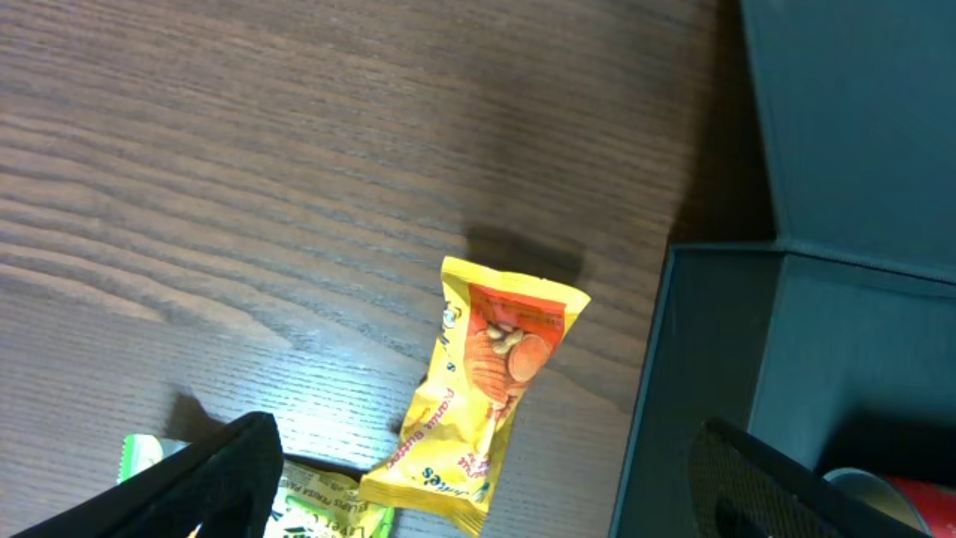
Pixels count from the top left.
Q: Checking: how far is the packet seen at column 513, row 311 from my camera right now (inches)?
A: Approximately 7.9 inches.
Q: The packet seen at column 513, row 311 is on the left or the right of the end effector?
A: Right.
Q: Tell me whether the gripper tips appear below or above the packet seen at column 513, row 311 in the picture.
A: Below.
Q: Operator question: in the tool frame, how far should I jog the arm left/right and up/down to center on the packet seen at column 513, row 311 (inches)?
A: Right by 0.5 inches and down by 1.2 inches.
